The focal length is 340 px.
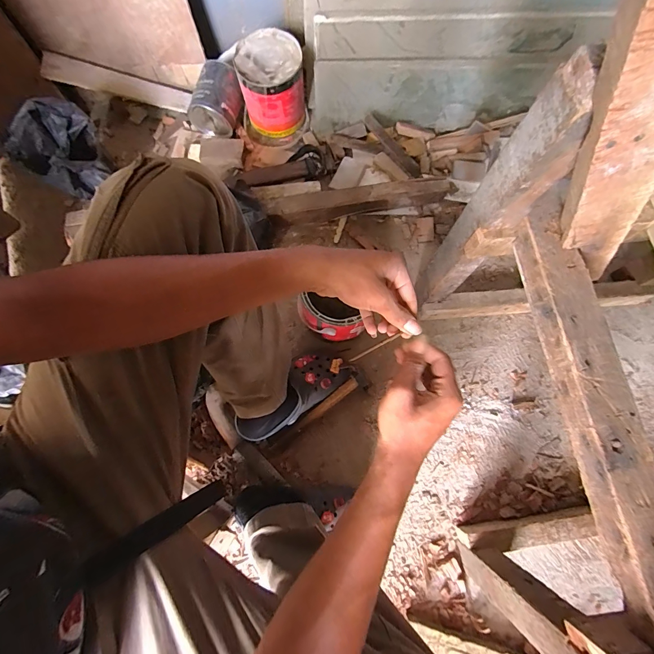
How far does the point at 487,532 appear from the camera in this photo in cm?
62.2

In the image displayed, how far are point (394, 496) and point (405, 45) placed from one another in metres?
0.93

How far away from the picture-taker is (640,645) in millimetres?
324

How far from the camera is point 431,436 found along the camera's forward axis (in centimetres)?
32.4

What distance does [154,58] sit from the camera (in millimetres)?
833

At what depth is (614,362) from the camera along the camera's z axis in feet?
1.27

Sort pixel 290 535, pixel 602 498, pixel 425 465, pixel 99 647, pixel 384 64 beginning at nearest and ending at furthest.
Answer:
1. pixel 99 647
2. pixel 602 498
3. pixel 290 535
4. pixel 425 465
5. pixel 384 64

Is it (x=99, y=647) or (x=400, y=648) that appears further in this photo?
(x=400, y=648)

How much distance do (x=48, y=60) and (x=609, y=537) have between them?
4.338ft

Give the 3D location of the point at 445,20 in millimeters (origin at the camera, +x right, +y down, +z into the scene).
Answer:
(263, -683, 759)

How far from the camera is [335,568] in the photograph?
0.963 feet

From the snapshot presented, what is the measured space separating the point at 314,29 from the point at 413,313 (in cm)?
77.4

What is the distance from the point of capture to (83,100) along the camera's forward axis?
873mm

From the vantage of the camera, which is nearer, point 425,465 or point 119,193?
point 119,193

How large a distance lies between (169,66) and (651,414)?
1.38 metres

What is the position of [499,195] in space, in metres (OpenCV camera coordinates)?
(0.207, -0.158, 0.410)

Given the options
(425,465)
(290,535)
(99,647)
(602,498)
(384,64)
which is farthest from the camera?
(384,64)

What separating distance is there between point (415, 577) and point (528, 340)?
1.780ft

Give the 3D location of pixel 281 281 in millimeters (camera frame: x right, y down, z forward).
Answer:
(-43, -43, 319)

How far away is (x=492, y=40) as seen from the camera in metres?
0.79

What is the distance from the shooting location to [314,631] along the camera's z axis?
269mm

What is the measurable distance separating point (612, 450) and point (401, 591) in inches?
19.09
